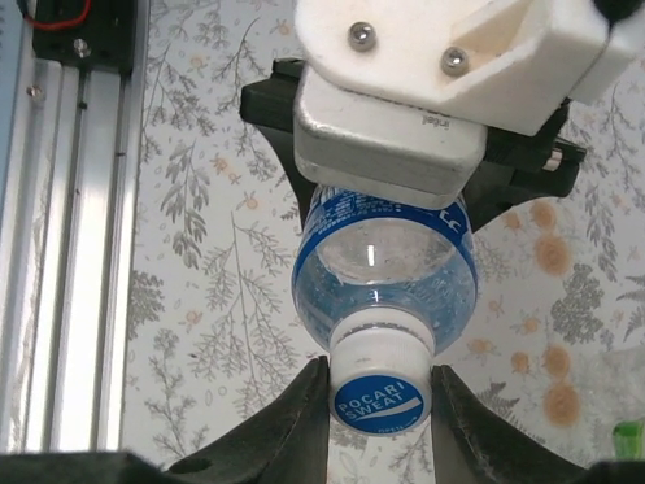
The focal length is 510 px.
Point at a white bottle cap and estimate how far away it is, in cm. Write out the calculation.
Position in the image: (380, 391)
Opposite edges: (382, 308), (382, 434)
Apparent span = 434 - 308 = 126 px
True span ≈ 3.6 cm
Depth = focal length × true span / apparent span = 510 × 3.6 / 126 = 14.6 cm
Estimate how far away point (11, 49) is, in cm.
39.8
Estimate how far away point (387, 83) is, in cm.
10.6
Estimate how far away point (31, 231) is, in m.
0.38
